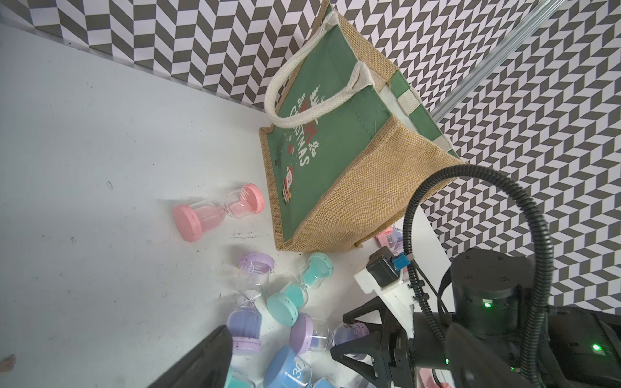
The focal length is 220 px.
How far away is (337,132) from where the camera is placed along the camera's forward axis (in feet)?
0.820

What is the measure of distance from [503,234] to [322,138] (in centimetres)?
64.4

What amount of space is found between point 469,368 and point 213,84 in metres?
0.504

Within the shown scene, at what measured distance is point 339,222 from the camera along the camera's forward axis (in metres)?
0.305

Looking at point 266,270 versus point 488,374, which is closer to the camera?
point 488,374

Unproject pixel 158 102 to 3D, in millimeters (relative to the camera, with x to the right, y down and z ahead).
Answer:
(-246, -140, 328)

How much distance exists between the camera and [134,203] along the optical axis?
0.820 ft

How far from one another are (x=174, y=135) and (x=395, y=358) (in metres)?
0.396

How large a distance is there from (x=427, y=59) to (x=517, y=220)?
1.556 ft

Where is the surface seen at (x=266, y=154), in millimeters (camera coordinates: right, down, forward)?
(-103, -81, 408)

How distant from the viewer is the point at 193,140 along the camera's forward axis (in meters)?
0.335

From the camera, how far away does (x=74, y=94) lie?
10.61 inches

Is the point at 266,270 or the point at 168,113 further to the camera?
the point at 168,113

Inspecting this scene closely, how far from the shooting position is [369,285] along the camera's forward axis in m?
0.242

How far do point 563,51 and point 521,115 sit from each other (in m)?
0.147

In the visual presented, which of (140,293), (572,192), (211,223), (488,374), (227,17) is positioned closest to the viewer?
(488,374)

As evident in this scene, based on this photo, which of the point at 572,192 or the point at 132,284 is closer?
the point at 132,284

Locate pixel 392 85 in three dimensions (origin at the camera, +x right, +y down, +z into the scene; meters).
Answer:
(0.137, -0.206, 0.413)

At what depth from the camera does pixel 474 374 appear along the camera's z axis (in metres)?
0.070

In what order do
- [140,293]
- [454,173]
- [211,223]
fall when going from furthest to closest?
[211,223] > [140,293] > [454,173]

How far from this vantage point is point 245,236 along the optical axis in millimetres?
308

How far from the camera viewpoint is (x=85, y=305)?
190mm

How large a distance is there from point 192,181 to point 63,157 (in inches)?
4.78
